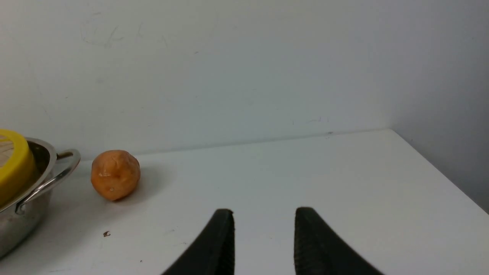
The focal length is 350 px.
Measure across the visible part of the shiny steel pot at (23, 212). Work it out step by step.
Physical span ~ 12.8 cm
Edge pixels: (18, 243), (53, 147)
Apparent span = sqrt((53 - 18)**2 + (243 - 147)**2) = 102 px
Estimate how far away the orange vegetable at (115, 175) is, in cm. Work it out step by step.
Physical span ~ 6.6 cm
Edge pixels: (115, 150), (115, 199)
Apparent span = 199 - 150 = 49 px
Depth = focal length * physical span / apparent span = 350 * 6.6 / 49 = 47.1 cm
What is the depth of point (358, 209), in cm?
42.6
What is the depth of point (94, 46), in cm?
51.2
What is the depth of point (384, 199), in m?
0.441
